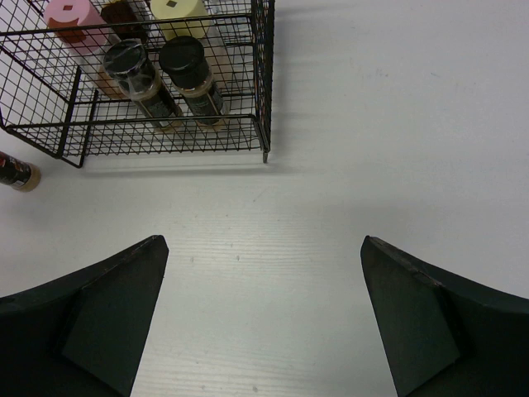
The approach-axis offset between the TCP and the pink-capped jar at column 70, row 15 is 24.7 centimetres.
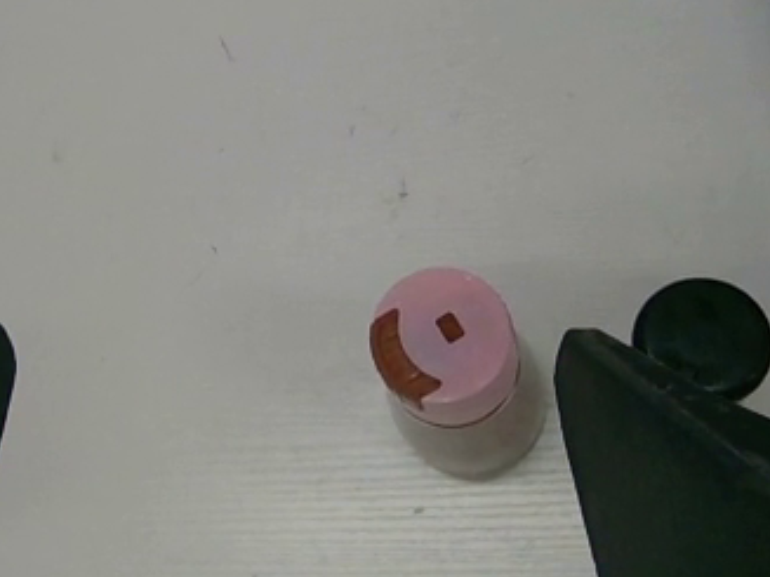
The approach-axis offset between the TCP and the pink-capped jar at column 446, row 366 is 7.3 centimetres.
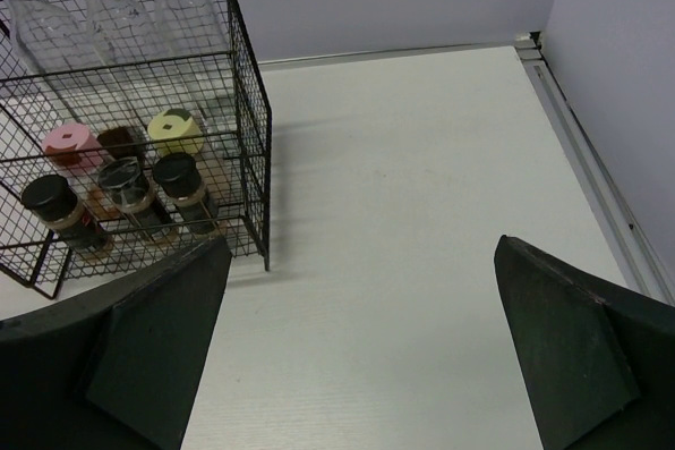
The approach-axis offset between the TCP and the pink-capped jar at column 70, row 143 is 23.7 centimetres.
